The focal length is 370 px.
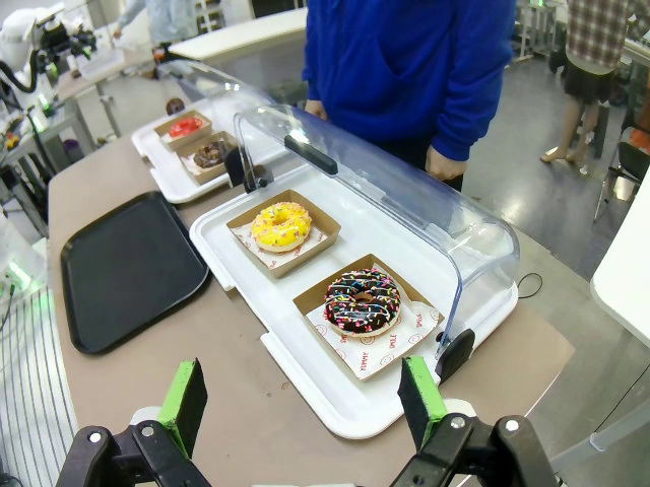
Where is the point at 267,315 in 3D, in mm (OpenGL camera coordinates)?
(-77, -85, -481)

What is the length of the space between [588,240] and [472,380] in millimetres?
1657

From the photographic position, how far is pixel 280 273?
1.706ft

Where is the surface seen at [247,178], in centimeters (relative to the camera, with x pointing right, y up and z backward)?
(-13.5, 12.7, -61.6)

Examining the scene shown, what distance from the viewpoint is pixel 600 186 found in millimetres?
1813

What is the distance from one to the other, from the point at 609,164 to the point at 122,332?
110.28 inches

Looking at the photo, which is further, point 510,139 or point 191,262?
point 510,139

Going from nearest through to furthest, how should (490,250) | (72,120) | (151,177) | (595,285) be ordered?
(490,250)
(595,285)
(151,177)
(72,120)

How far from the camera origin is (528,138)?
2.216 m

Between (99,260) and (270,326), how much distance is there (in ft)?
1.286

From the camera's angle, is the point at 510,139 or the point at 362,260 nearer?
the point at 362,260

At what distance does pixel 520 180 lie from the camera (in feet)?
6.290

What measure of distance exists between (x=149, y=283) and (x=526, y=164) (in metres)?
2.213

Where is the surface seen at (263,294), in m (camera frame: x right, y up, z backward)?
(-0.086, -0.061, -0.506)

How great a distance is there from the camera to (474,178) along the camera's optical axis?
6.439ft

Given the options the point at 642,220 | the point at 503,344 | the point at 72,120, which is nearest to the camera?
the point at 503,344

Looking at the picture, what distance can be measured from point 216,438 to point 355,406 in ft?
0.544

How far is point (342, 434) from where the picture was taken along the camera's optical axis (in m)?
0.343

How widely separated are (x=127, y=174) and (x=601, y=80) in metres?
2.291

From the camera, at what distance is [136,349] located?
1.525ft

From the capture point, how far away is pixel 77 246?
0.643 m

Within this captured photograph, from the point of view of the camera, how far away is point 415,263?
0.517m

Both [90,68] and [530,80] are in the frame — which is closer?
[90,68]
